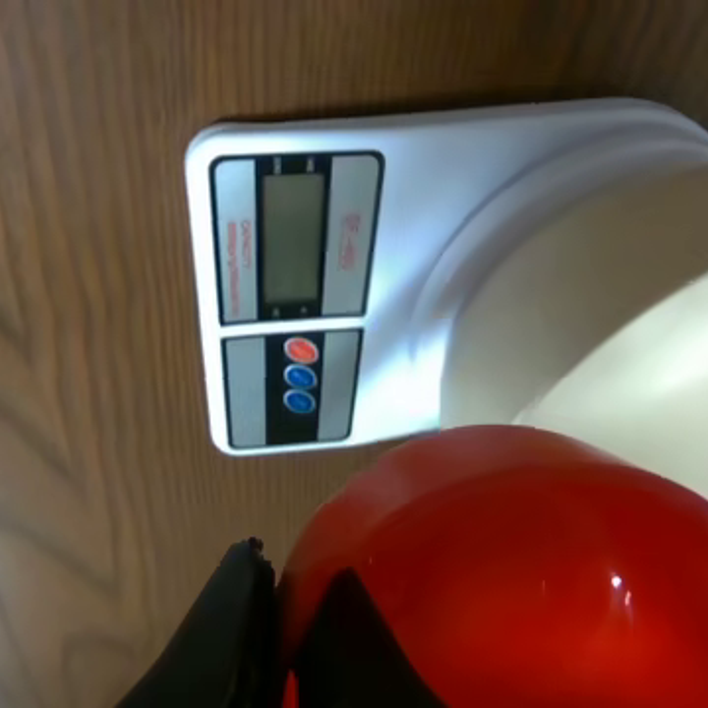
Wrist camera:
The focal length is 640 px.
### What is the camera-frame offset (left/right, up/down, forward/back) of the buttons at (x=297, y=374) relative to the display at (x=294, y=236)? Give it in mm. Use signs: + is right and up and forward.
2, -48, 46

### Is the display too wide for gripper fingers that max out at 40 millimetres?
No.

